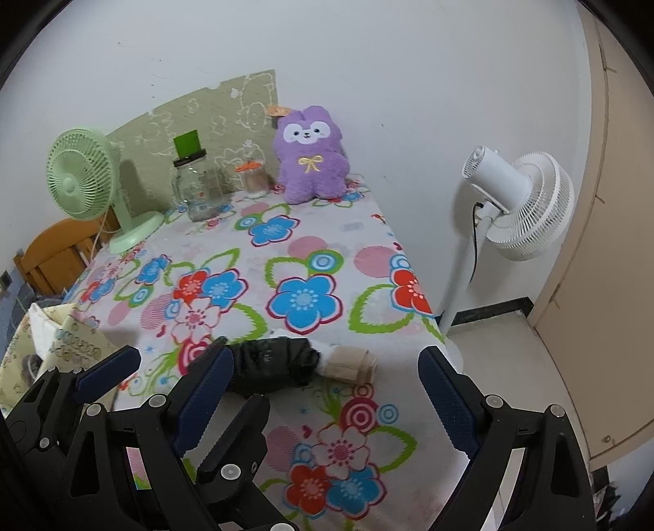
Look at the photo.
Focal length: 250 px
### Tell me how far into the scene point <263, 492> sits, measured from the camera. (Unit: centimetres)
12.8

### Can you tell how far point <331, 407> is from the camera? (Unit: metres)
0.178

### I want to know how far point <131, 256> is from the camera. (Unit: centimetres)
41.7

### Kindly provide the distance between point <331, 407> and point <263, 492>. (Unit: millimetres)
88

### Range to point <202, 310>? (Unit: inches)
10.8

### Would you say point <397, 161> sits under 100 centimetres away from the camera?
yes

